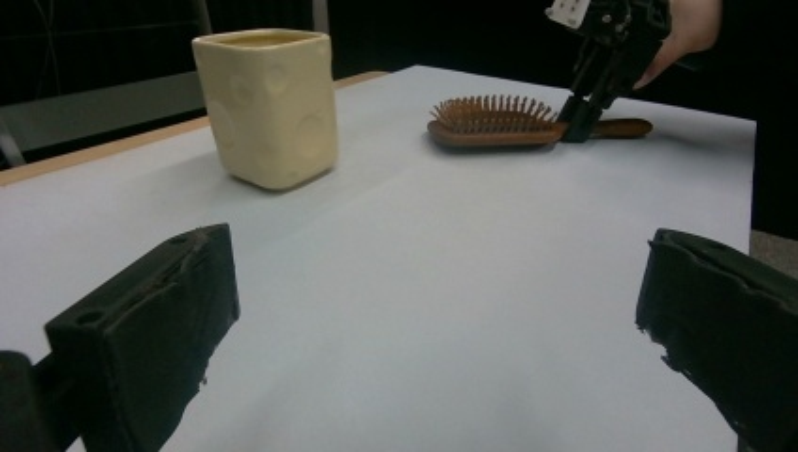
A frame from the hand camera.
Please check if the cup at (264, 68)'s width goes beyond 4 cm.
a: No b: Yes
b: Yes
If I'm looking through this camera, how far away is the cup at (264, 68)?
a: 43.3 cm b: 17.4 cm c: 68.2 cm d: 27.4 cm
d: 27.4 cm
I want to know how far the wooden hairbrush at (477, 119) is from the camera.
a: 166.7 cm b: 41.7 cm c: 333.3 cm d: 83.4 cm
b: 41.7 cm
